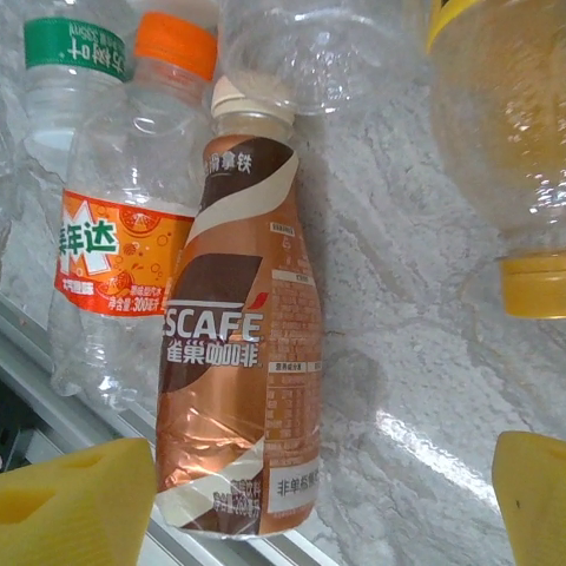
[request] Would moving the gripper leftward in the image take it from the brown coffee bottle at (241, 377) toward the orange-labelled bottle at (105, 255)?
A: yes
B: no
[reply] A: yes
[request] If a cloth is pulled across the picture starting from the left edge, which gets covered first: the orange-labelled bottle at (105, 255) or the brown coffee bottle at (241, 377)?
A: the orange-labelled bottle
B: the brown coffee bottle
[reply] A: the orange-labelled bottle
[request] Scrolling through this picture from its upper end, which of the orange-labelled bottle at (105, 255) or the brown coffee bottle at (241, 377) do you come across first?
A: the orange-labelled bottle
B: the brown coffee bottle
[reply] A: the orange-labelled bottle
